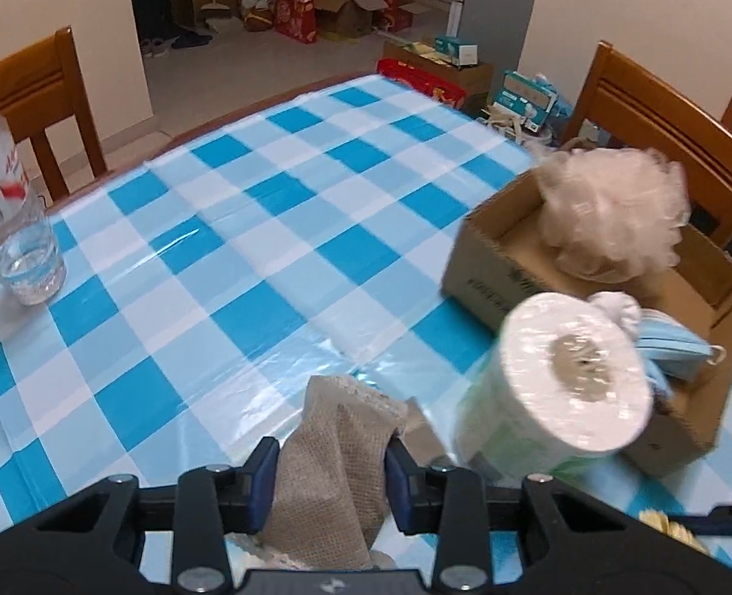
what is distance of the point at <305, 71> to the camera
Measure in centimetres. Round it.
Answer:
232
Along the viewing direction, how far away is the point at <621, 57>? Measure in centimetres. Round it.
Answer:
61
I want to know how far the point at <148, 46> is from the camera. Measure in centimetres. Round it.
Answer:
254
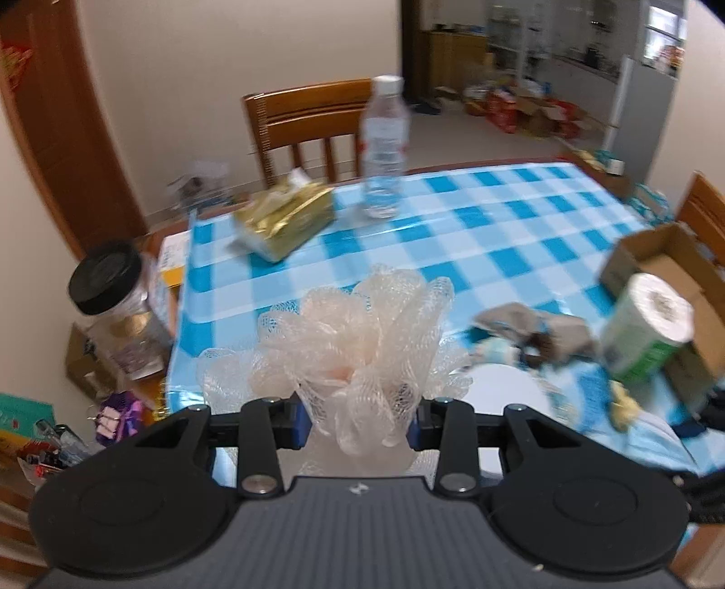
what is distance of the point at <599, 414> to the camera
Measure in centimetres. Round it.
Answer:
29
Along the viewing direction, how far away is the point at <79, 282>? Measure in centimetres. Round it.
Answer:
25
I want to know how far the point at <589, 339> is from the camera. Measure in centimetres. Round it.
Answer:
33
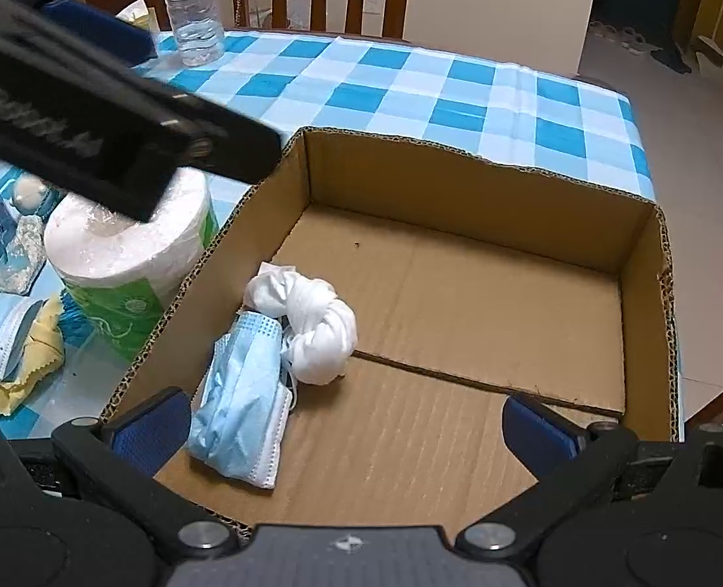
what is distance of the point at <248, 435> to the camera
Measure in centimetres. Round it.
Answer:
22
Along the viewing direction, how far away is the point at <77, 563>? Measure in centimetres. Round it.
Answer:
5
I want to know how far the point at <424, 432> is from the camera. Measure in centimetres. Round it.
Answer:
25
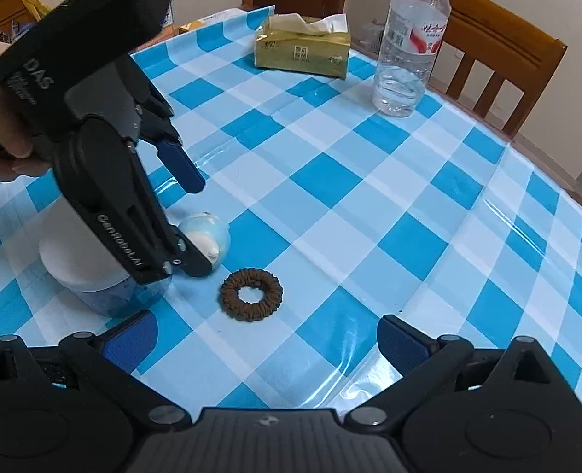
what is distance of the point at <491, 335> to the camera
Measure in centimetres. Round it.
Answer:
27
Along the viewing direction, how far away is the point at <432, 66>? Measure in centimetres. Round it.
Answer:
35
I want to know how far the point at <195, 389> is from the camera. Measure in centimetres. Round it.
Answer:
23
